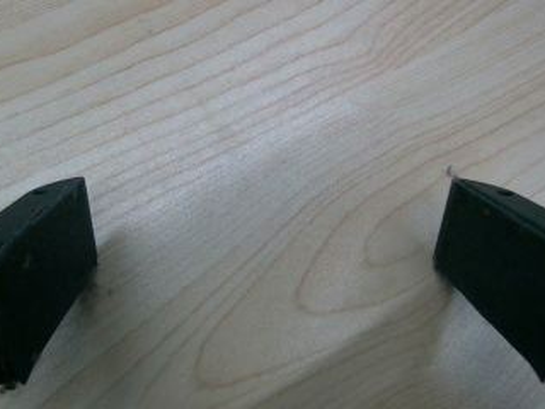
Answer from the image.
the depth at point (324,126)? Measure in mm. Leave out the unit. 116
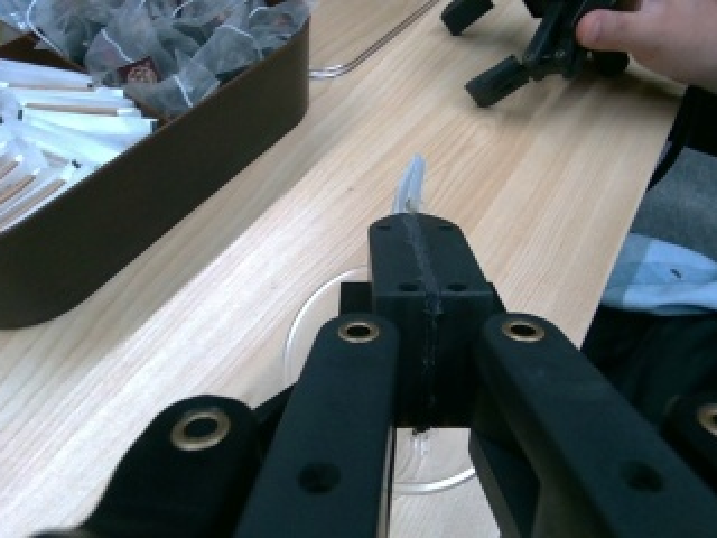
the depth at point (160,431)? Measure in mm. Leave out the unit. 61
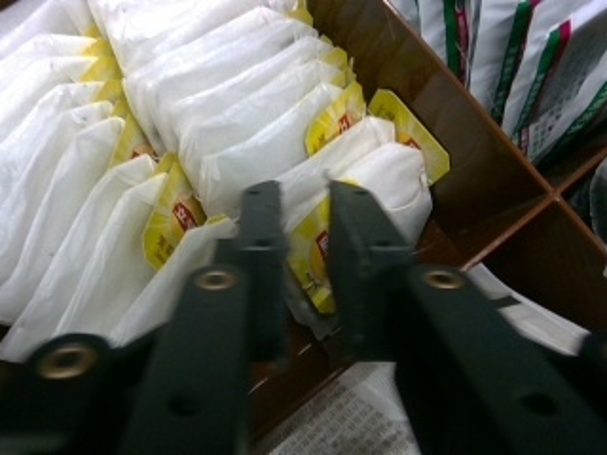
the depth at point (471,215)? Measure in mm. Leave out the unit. 124
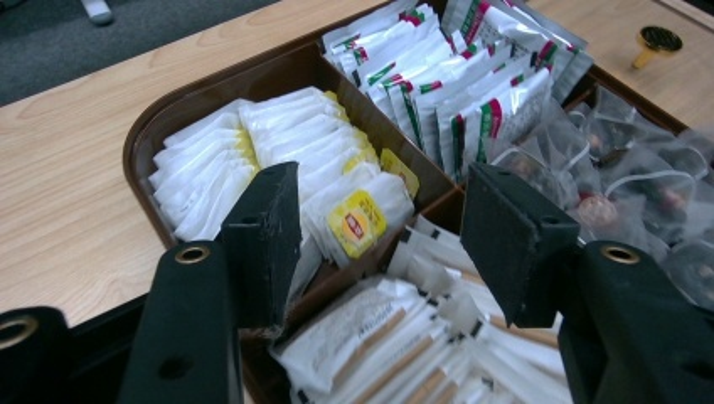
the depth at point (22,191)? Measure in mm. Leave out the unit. 226
